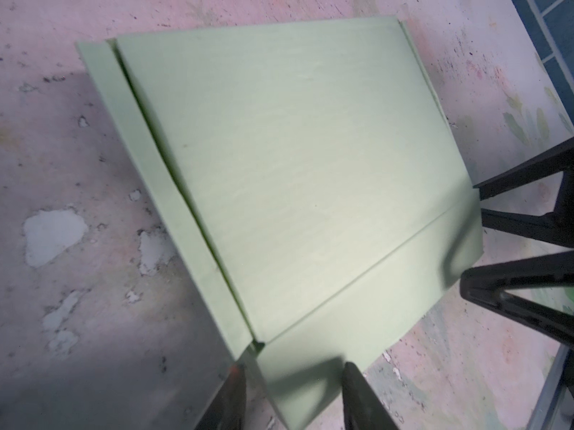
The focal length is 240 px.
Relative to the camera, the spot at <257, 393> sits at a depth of 105 mm.
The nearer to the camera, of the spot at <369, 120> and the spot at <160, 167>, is the spot at <160, 167>.
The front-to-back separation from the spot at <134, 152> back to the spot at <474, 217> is 64 mm.
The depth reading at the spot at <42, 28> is 116 mm.
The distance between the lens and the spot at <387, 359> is 138 mm.
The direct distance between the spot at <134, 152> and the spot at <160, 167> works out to 8 mm.
